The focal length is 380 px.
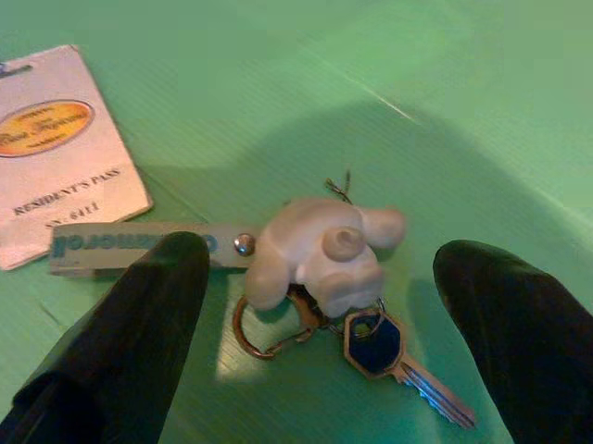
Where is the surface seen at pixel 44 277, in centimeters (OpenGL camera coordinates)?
(-7.9, -1.6, -11.6)

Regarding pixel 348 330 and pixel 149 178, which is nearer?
pixel 348 330

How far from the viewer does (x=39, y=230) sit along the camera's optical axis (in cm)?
12.0

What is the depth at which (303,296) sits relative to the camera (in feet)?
0.369

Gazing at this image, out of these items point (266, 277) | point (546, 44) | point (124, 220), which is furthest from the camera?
point (546, 44)

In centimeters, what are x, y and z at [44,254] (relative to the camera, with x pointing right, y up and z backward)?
(-8.1, -1.0, -11.9)

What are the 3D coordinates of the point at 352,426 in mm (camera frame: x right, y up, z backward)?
(15, -57, -107)

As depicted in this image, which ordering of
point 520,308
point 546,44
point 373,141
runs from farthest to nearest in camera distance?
point 546,44 → point 373,141 → point 520,308

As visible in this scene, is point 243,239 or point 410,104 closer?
point 243,239

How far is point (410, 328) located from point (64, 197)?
121 millimetres

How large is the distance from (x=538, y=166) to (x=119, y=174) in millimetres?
158

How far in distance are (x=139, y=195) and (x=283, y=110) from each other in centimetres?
6.3

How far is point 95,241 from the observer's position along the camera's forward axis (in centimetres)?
11.2

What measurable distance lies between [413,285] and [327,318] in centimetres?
3.2

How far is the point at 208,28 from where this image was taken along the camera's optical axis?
0.160m

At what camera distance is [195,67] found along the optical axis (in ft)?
0.500

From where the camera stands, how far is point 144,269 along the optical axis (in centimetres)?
7.6

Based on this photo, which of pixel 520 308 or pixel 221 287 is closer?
pixel 520 308

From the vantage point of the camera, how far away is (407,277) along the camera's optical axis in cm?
12.5

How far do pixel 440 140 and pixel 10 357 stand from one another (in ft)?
0.530

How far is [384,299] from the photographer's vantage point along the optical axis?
0.400ft

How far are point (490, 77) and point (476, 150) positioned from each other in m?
0.040

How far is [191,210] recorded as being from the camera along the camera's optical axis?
0.426ft
